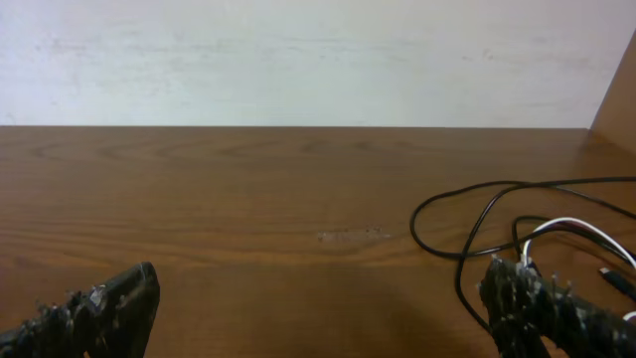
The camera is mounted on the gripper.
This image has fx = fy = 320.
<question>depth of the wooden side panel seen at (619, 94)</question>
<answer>Approximately 57.7 cm</answer>
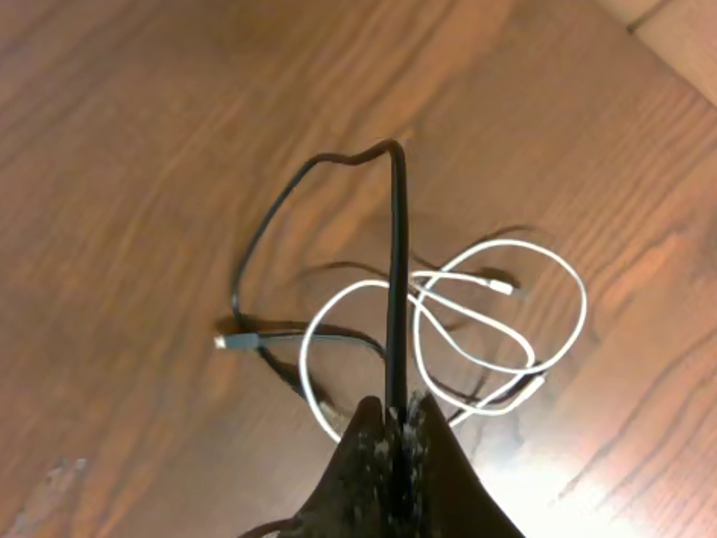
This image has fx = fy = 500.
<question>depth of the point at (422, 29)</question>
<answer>Approximately 33.9 cm</answer>
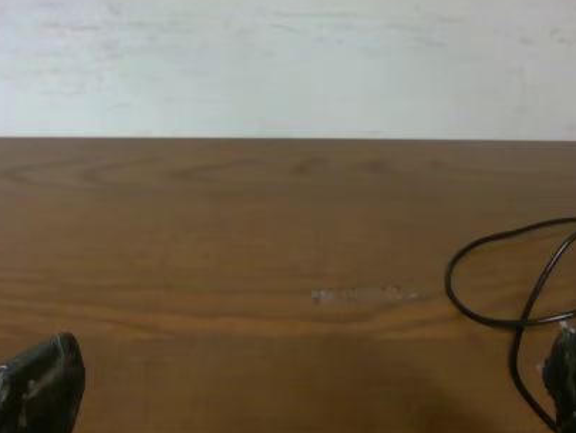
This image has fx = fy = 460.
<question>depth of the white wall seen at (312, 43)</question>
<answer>Approximately 55.6 cm</answer>
